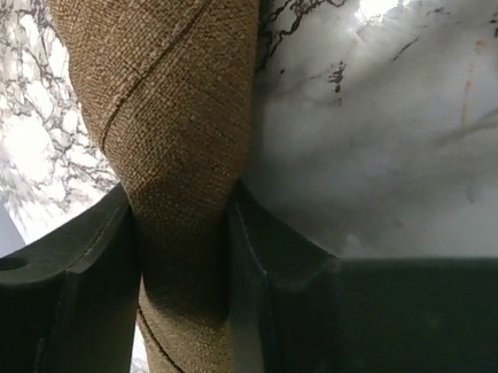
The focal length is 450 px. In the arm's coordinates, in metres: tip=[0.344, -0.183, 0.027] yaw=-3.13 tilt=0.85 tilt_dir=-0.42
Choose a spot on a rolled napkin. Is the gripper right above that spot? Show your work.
Rolled napkin: pixel (144, 37)
Where the gripper would land: (212, 162)
Error right in the image ~ 0.017 m, after correcting for the viewing angle (in raw pixels, the point is left of the landing spot)
Error up in the image ~ 0.061 m
Image right, in the arm's axes = (cos(yaw), sin(yaw)) = (cos(-3.13), sin(-3.13)) = (-1.000, -0.012)
Image up, in the arm's axes = (-sin(yaw), cos(yaw)) = (0.012, -1.000)
Move = error right * image right + error up * image up = 0.017 * (-1.000, -0.012) + 0.061 * (0.012, -1.000) = (-0.016, -0.061) m
New position = tip + move = (0.344, -0.183) + (-0.016, -0.061) = (0.328, -0.244) m
Distance to move = sqrt((-0.016)**2 + (-0.061)**2) = 0.063 m
Lined up (within 0.02 m)? 0.063 >= 0.02, so no
